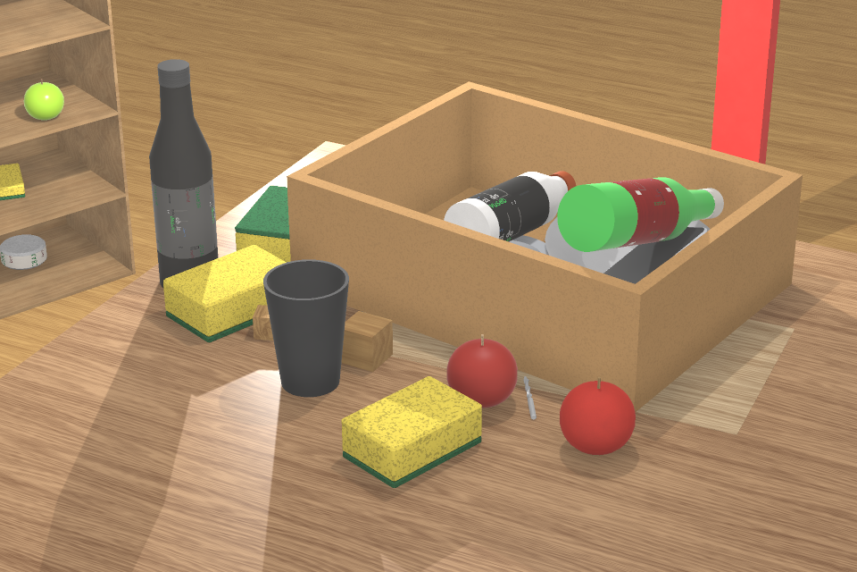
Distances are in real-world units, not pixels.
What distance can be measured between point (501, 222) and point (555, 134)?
0.215m

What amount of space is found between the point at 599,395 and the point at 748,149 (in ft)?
6.119

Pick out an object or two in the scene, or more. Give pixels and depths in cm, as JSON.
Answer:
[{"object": "block", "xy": [367, 340], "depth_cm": 166.7}, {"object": "sponge", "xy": [411, 431], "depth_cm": 152.2}]

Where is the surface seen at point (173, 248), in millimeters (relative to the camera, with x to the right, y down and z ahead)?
(-250, -36, 1790)

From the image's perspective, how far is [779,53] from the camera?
438.3cm

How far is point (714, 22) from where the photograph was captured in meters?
4.567

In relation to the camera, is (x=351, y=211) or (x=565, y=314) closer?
(x=565, y=314)

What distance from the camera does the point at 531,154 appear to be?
1948 mm

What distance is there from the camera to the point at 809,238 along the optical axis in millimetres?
3528

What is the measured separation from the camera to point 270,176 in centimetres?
378.7

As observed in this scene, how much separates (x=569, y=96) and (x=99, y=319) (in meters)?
2.514

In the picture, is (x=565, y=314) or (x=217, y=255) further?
(x=217, y=255)

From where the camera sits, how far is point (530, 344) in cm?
166.0

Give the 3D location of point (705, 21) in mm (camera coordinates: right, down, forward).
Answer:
(694, -661, 4573)

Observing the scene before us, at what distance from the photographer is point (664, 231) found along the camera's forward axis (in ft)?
5.537

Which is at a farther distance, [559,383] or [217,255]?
[217,255]

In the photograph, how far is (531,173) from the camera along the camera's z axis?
1815 mm

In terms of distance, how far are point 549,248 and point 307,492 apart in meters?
0.397
